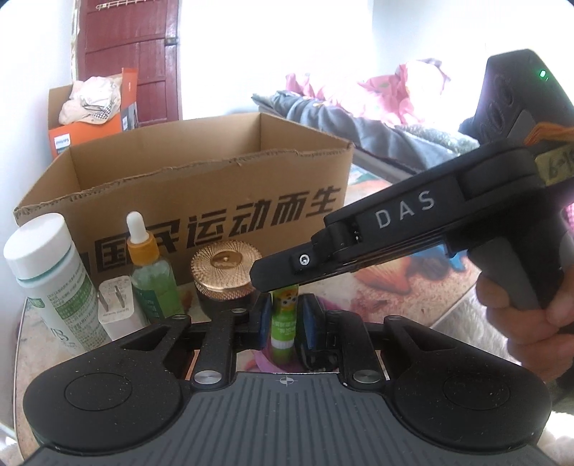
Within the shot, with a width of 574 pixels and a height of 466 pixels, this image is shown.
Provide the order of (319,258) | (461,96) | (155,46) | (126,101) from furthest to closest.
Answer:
1. (155,46)
2. (126,101)
3. (461,96)
4. (319,258)

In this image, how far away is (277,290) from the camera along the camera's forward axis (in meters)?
0.136

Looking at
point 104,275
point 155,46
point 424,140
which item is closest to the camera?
point 104,275

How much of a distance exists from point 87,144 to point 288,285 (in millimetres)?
336

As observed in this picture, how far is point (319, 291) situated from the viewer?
234mm

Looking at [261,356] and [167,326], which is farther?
[261,356]

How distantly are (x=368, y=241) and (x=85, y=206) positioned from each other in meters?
0.175

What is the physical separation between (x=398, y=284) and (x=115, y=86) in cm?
134.9

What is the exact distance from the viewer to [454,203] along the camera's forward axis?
7.0 cm

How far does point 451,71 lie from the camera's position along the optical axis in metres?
0.649

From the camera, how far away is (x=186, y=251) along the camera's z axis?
0.688 feet

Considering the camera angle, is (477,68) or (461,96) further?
(477,68)

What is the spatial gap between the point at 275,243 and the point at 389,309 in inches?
4.81

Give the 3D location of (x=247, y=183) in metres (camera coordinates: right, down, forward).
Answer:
(-0.032, -0.041, 0.205)

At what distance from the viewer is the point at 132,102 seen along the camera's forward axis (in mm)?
1138

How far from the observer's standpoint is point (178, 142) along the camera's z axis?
343 millimetres

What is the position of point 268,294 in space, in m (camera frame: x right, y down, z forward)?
(-0.010, 0.029, 0.135)

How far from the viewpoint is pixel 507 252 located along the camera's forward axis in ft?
0.281

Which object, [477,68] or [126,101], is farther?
[477,68]

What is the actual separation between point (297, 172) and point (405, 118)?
658mm

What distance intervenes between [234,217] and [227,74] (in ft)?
6.397

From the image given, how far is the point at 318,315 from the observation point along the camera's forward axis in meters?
0.105

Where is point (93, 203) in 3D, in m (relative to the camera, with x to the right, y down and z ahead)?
(-0.132, -0.023, 0.147)
